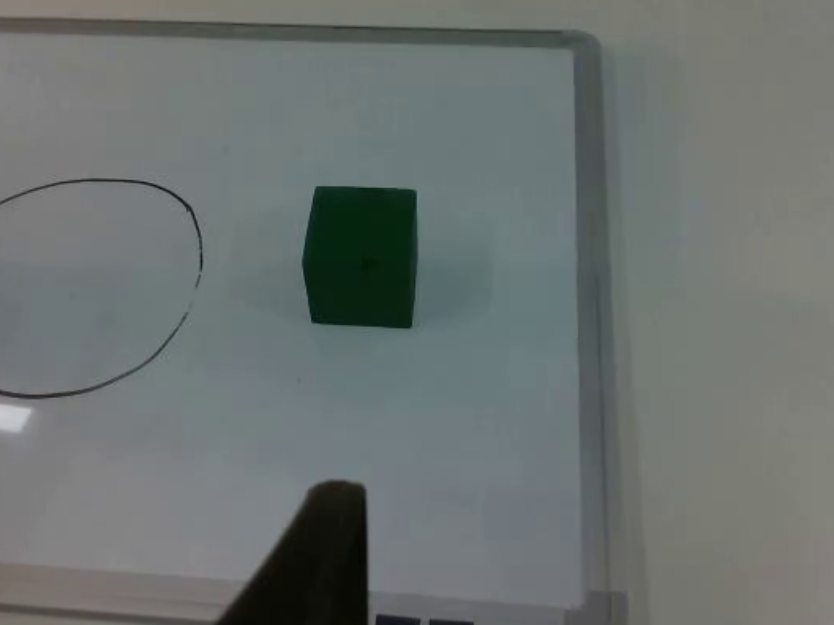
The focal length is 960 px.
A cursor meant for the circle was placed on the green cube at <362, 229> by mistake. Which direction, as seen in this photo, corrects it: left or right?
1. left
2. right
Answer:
1
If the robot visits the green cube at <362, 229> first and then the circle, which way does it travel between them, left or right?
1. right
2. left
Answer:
2
